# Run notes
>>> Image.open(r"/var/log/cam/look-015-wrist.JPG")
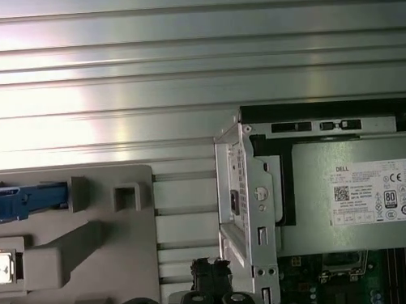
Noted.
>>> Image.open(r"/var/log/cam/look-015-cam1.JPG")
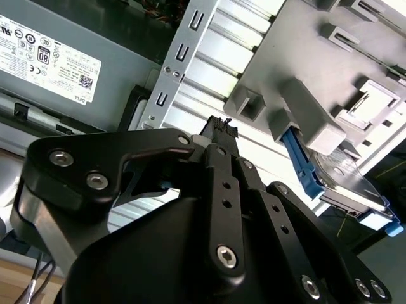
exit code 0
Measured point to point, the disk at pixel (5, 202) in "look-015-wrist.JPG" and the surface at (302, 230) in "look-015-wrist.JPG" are 20.2 centimeters apart.
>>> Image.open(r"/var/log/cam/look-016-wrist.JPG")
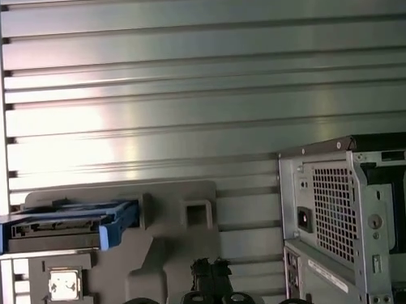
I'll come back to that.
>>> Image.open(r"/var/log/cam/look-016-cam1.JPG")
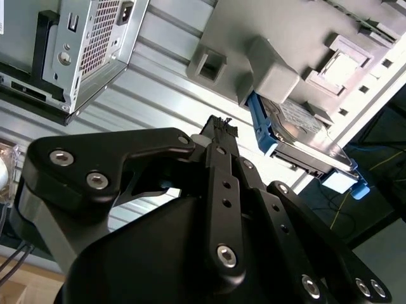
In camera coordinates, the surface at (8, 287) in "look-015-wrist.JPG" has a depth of 33.7 centimeters.
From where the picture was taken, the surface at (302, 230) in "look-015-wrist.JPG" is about 21.8 centimeters away.
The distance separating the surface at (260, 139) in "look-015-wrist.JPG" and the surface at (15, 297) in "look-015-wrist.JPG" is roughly 33.2 centimeters.
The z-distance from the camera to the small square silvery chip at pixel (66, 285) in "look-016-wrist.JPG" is 33.8 centimeters.
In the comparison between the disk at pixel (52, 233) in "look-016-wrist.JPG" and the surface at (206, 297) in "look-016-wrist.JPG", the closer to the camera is the surface at (206, 297) in "look-016-wrist.JPG".
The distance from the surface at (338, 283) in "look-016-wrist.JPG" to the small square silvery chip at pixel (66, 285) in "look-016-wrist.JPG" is 27.3 centimeters.
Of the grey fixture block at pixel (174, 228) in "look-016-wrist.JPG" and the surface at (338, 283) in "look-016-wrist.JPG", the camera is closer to the surface at (338, 283) in "look-016-wrist.JPG".
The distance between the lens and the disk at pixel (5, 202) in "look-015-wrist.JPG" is 20.9 centimeters.
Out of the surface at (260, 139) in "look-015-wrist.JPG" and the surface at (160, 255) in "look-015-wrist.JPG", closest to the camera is the surface at (260, 139) in "look-015-wrist.JPG".
